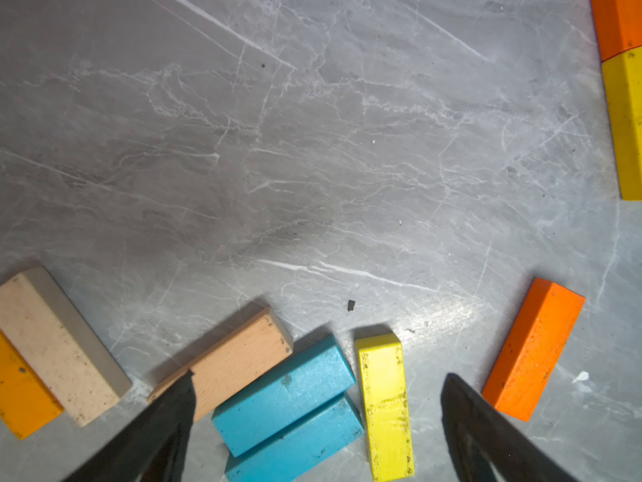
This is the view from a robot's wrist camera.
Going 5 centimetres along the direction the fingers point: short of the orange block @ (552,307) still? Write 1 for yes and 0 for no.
1

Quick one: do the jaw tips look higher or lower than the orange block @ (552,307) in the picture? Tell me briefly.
In the picture, the jaw tips appear lower than the orange block @ (552,307).

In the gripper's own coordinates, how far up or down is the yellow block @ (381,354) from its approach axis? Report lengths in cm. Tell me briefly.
Move 5.2 centimetres down.

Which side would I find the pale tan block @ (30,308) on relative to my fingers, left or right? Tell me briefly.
Left, judging by the image.

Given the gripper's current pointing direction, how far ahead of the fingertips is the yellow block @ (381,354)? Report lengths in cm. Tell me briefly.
That'd be 6.0 centimetres.

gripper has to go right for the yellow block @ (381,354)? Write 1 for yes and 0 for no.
1

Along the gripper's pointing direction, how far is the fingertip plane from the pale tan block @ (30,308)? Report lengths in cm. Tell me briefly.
Approximately 5.7 centimetres.

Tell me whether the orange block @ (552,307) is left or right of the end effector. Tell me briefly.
The orange block @ (552,307)? right.

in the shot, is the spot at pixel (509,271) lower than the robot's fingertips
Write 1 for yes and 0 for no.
0.

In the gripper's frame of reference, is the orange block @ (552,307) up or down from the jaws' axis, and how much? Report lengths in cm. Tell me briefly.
Go 3.3 centimetres down.

